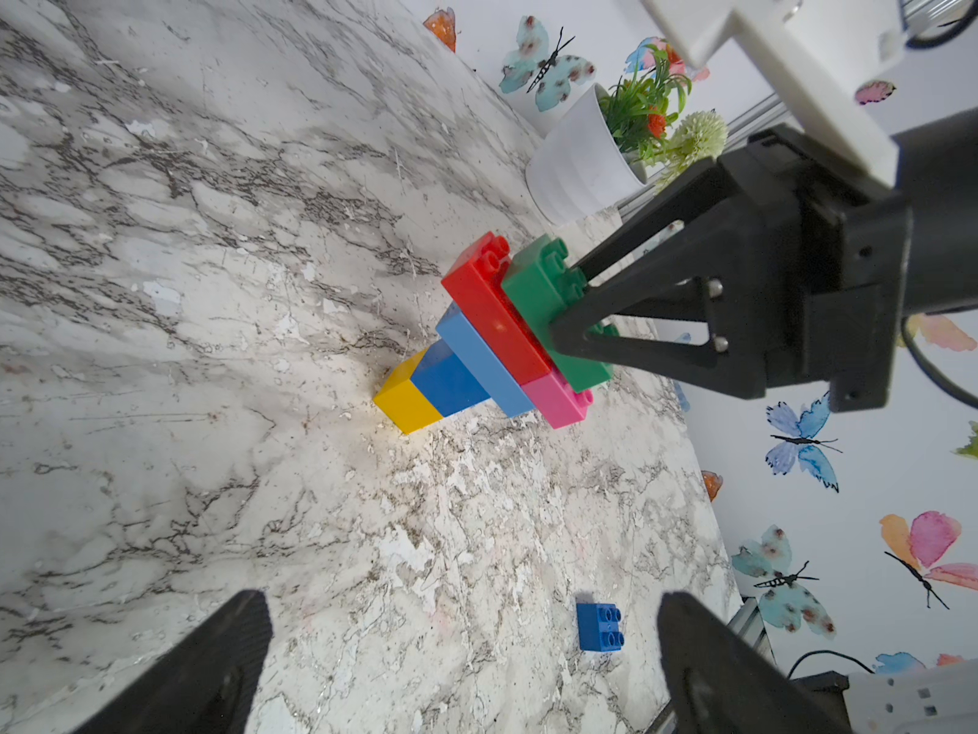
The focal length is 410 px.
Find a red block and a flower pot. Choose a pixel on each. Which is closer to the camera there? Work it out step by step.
Red block: at (473, 279), depth: about 16.6 cm
Flower pot: at (579, 174), depth: about 49.1 cm
Comparison: 16.6 < 49.1
Closer: red block
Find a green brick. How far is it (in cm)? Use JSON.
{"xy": [542, 289], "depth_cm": 15.8}
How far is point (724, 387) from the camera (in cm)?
14.0
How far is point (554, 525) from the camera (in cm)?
35.1
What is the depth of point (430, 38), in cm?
47.4
